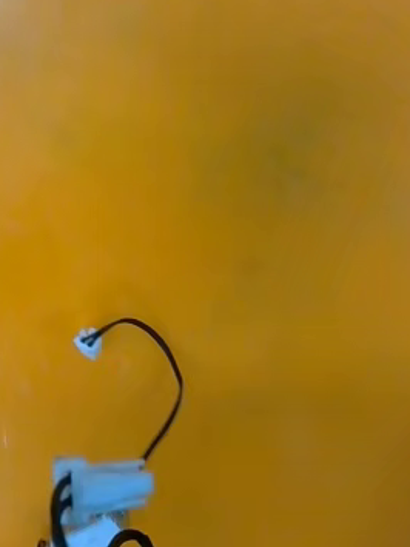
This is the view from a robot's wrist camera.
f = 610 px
(1) dist the spot at (x=182, y=432) to the spot at (x=264, y=487)? (in mm)
Solution: 33
(2) distance the spot at (x=110, y=110) and the spot at (x=241, y=197)
(in mm)
Solution: 38
(3) The spot at (x=182, y=432) — depth? (in mm)
Solution: 170
(4) What depth would a depth sensor at the camera report for the spot at (x=185, y=373)? (in mm)
Solution: 164
(5) Answer this for the image: the spot at (x=264, y=487) closer to the camera than the spot at (x=241, y=197)?
Solution: no
(6) What is the distance between the camera and the spot at (x=110, y=110)? (in mm)
Solution: 138
(7) Please verify whether the lens is less than 340 mm from the spot at (x=332, y=136).
Solution: yes
(8) Estimate the distance between the camera and the spot at (x=99, y=446). (in mm)
Solution: 167
